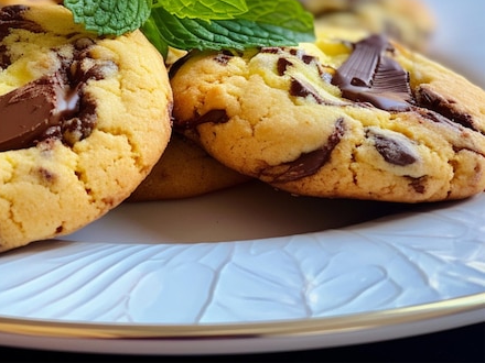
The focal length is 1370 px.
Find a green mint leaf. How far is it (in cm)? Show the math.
Pixel: (221, 33)
Endpoints: (154, 28), (310, 39)
Apparent size = √((310 − 154)² + (39 − 28)²) = 156 px
Real size ≈ 3.6 cm
Distance = focal length × real size / apparent size = 1370 × 3.6 / 156 = 31.6 cm
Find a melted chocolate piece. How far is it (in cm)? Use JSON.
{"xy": [25, 117], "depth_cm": 28.0}
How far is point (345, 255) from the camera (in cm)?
27.2
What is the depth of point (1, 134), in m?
0.278
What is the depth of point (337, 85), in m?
0.306
